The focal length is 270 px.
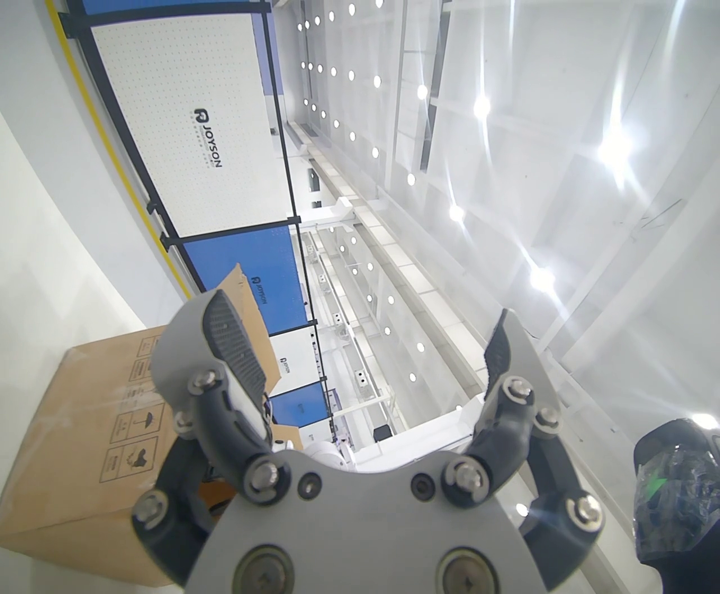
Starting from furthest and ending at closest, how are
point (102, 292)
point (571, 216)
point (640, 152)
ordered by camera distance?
point (571, 216) → point (640, 152) → point (102, 292)

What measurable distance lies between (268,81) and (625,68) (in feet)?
17.765

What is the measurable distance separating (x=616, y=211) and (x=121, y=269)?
6898 mm

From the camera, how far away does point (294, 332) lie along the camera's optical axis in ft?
11.858

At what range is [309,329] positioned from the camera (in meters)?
3.674

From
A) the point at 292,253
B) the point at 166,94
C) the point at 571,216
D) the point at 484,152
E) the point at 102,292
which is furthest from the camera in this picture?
the point at 484,152

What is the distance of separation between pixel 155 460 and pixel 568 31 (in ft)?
23.240

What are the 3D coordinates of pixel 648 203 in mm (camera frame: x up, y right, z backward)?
(1564, 4687, -4126)

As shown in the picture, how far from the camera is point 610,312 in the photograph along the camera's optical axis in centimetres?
517.8

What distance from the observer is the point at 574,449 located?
233.05 inches

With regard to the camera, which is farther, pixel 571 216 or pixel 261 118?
pixel 571 216

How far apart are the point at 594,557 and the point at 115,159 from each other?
938.4 cm

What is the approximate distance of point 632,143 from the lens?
396.7cm

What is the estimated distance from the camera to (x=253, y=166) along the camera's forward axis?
2.151 m

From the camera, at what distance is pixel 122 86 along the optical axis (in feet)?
5.212

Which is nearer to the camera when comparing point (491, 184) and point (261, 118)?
point (261, 118)

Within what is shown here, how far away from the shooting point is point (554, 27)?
13.894 feet

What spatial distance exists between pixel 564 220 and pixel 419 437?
601.5 cm

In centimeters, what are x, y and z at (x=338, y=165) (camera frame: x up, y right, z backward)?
(570.8, -127.0, -1153.9)

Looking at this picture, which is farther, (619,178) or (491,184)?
(491,184)

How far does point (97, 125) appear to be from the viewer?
1.552 meters

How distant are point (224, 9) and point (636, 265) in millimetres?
6824

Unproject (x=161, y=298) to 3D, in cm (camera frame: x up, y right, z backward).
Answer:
(-1.7, -155.7, -196.5)
